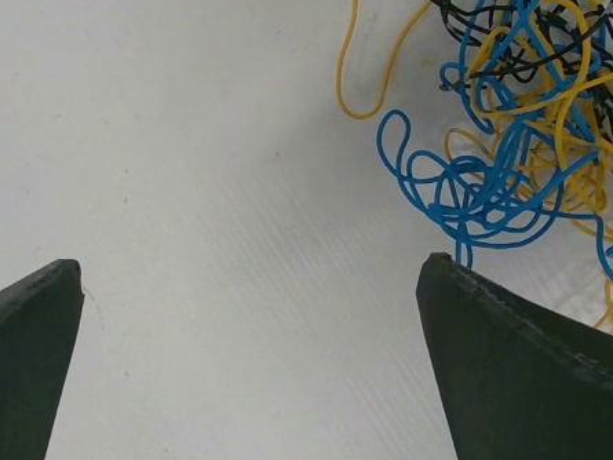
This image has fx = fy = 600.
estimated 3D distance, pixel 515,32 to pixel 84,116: 233mm.
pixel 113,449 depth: 390mm.
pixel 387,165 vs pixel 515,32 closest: Pixel 515,32.
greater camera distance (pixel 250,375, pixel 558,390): Pixel 250,375.
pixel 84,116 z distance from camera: 322mm.
